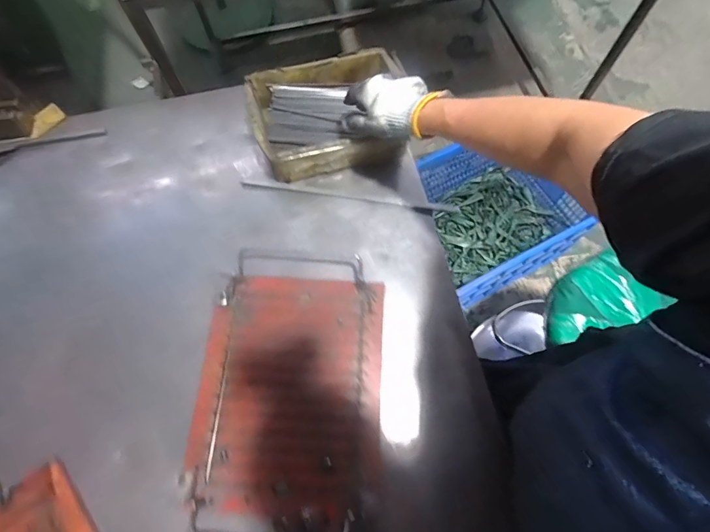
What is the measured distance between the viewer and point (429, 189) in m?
1.368

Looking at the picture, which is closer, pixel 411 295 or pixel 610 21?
pixel 411 295

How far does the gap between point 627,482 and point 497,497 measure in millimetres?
315

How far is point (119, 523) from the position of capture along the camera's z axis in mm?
472

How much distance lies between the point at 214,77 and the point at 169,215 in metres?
1.225

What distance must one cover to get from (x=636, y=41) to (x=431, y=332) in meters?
1.759

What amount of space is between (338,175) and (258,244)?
17.3 cm

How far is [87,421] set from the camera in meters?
0.525

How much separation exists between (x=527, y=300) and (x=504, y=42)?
1043mm

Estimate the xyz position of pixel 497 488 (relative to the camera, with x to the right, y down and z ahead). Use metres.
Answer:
(0.168, 0.263, 0.467)

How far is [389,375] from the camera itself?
21.18 inches

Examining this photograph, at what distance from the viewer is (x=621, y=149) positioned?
0.253 metres

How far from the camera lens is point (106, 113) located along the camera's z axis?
73.3cm

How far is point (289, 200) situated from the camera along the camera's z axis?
2.121ft

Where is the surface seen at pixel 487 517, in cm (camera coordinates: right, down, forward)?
(15.2, 28.9, 45.3)

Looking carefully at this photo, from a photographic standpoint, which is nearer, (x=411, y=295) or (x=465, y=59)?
(x=411, y=295)

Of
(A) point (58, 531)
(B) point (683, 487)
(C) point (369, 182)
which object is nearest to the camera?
(B) point (683, 487)

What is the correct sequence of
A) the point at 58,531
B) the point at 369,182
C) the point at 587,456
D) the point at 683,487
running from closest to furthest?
1. the point at 683,487
2. the point at 587,456
3. the point at 58,531
4. the point at 369,182

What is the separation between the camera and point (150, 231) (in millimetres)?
630

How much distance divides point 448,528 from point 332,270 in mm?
360

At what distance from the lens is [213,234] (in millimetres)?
635

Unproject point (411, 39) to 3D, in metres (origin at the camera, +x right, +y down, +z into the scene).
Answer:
(0.237, -0.956, 1.665)

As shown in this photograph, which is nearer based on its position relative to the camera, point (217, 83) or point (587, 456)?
point (587, 456)
